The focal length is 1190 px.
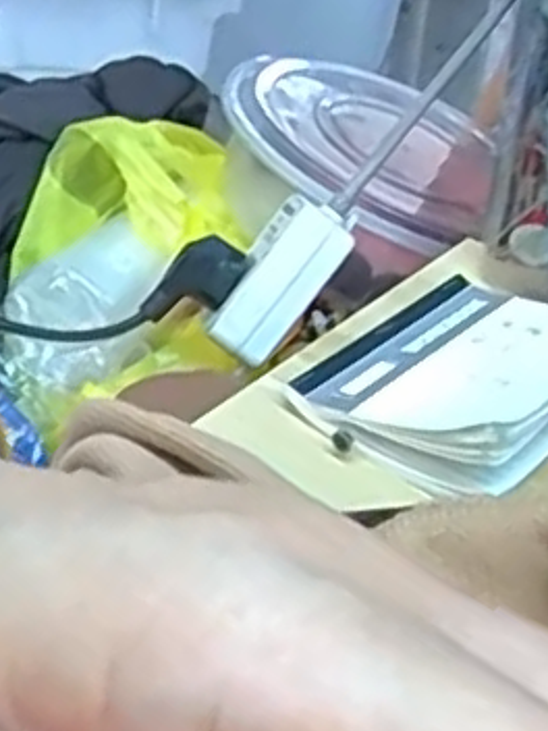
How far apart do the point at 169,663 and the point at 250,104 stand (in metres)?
0.637

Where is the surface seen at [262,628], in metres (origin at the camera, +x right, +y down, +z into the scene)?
(-0.001, 0.024, 0.108)

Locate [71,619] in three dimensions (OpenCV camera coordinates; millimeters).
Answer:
(-18, 23, 109)

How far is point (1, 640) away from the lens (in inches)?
4.32

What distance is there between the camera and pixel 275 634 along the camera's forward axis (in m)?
0.108

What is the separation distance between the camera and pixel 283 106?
29.91 inches

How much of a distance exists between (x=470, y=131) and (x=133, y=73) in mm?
249

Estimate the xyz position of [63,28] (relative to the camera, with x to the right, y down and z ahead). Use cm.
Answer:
(-20.7, -33.1, 117.5)

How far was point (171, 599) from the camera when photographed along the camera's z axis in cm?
10.9

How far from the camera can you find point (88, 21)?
1182 millimetres

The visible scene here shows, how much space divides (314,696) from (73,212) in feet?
2.061

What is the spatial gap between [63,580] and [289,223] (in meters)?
0.523

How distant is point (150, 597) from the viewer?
10.9 cm

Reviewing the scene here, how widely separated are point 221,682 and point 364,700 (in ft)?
0.042

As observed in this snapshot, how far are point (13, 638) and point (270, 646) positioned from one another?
2.4cm

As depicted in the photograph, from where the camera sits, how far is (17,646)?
109mm

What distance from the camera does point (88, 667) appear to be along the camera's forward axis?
10.8 centimetres

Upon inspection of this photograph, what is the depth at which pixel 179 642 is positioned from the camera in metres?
0.108
